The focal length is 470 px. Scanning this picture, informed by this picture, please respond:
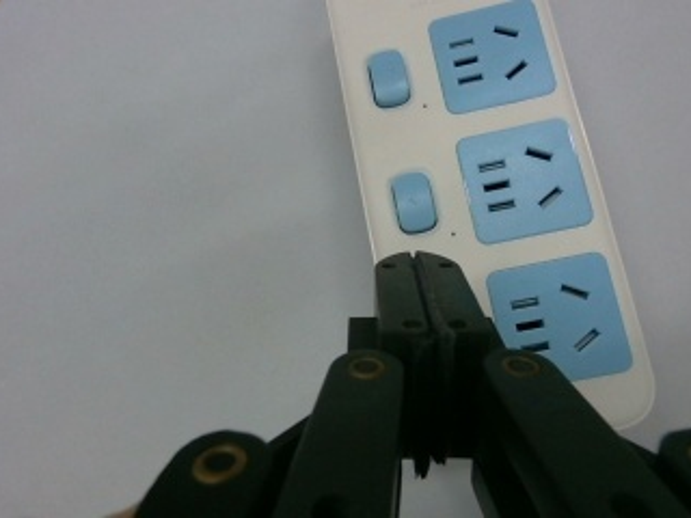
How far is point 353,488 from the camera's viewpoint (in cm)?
5.0

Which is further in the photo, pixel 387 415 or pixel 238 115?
pixel 238 115

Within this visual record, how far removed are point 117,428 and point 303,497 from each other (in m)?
0.157

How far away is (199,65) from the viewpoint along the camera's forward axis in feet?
0.656

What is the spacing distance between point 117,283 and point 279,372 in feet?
0.245

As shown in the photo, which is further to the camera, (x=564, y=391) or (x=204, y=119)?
(x=204, y=119)

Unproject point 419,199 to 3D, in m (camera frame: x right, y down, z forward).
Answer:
(0.023, -0.018, 0.140)

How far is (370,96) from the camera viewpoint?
151 millimetres

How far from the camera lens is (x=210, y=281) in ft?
0.597

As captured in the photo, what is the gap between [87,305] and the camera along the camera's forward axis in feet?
0.623

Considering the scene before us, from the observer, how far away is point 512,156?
5.44 inches

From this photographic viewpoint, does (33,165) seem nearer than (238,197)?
No

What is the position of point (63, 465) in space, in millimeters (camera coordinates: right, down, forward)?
(-104, 77, 180)

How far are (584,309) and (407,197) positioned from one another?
6.0 cm

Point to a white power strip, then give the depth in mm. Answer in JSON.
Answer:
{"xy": [521, 195], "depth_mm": 136}

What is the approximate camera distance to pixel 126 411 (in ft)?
0.588

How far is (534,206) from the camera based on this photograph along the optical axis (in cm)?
13.4

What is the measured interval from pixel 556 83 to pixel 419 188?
2.10 inches
